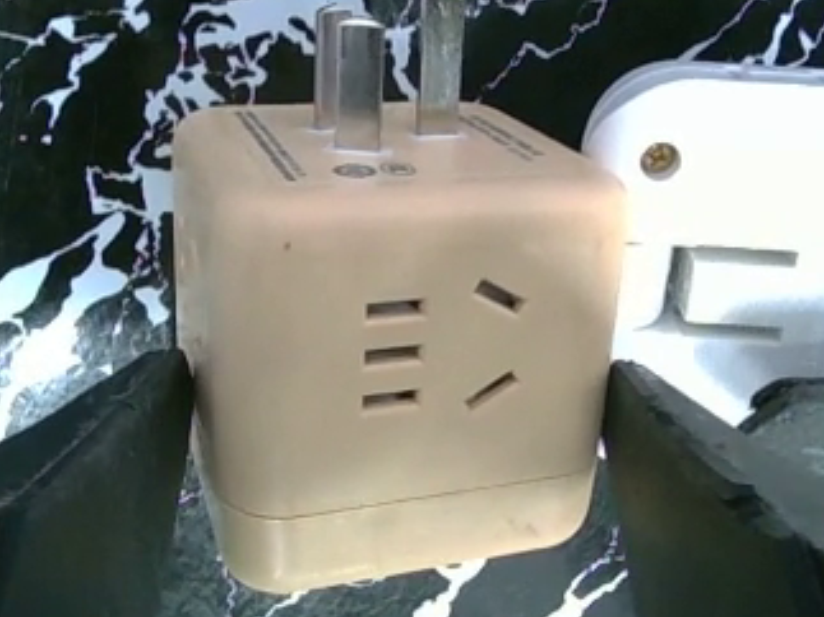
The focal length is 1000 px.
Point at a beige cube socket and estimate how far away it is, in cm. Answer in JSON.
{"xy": [383, 330], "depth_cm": 12.4}
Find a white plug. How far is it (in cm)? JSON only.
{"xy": [792, 253], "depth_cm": 15.3}
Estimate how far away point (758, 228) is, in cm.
14.8
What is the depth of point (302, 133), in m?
0.137
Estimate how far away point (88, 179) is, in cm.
16.2
